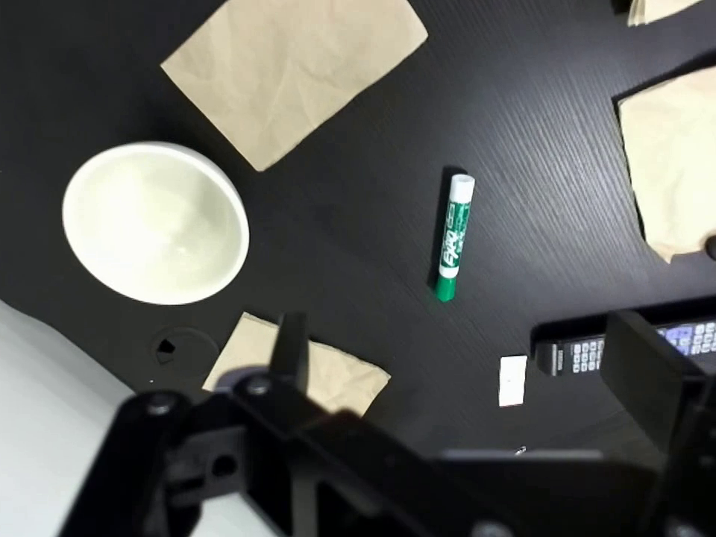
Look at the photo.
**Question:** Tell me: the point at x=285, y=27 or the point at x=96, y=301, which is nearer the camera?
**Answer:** point at x=285, y=27

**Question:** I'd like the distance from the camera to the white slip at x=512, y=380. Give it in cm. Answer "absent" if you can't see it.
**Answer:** 58.4

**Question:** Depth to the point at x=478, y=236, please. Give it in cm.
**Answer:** 48.7

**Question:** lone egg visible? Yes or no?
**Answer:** No.

